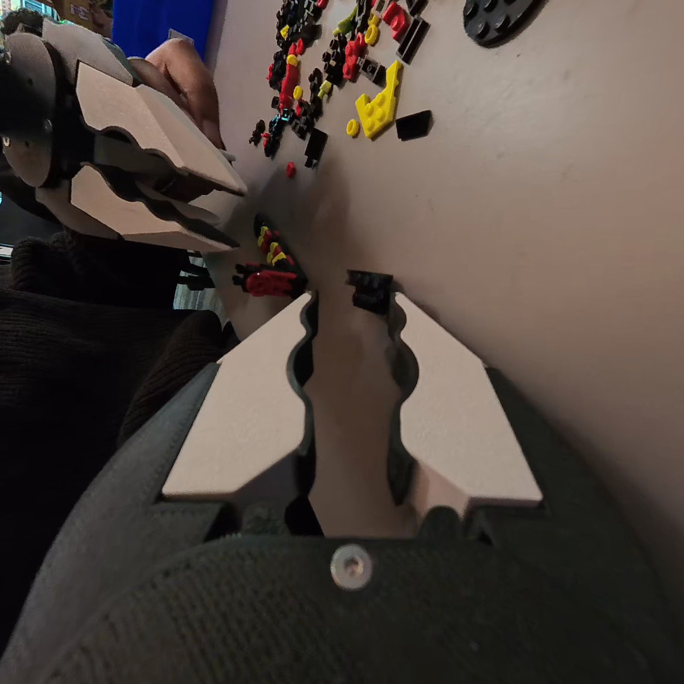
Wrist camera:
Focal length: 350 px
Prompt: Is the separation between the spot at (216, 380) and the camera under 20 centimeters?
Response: Yes

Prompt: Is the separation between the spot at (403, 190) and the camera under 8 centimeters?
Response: No

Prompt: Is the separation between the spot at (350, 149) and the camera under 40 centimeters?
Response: Yes

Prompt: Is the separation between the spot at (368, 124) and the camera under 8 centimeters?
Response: No

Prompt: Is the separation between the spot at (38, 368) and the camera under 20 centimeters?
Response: No

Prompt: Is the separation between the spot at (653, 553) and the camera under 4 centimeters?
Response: No

